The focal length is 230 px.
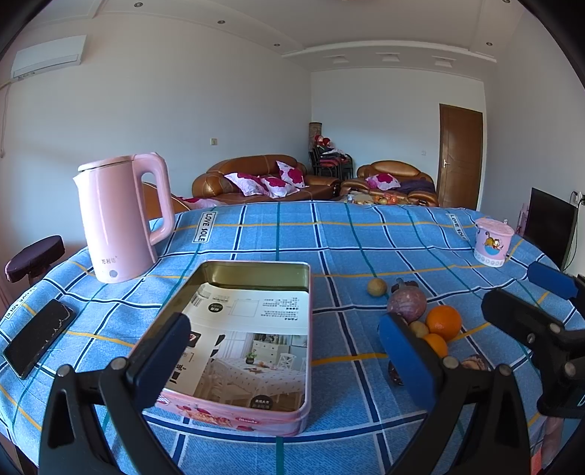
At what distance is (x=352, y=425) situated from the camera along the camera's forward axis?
0.129 m

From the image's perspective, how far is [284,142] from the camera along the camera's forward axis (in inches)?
145.79

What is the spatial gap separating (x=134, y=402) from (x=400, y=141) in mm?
4463

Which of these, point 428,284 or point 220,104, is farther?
point 220,104

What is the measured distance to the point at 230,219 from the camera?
47.6 cm

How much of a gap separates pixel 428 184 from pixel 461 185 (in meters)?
0.918

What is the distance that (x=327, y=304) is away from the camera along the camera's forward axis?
11.11 inches

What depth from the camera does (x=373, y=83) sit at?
11.282ft

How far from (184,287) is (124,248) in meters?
0.180

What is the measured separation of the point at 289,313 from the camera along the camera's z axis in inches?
10.40

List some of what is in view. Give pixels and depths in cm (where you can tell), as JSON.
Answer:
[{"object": "pink kettle", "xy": [120, 222], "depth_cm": 30.2}, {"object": "black phone", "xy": [38, 341]}, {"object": "oranges", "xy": [443, 321], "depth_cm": 19.9}, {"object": "open pink tin", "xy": [249, 341], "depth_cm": 22.1}]

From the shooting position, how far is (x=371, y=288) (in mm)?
291

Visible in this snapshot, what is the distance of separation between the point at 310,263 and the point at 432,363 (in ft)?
1.030

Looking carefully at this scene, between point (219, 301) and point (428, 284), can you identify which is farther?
point (428, 284)

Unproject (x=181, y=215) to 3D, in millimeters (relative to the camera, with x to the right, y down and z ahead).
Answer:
(-260, -54, 490)

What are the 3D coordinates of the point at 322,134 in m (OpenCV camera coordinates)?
(0.617, -2.097, 4.297)

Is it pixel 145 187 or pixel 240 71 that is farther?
pixel 240 71

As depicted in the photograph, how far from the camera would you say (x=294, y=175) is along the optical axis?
317.2 cm
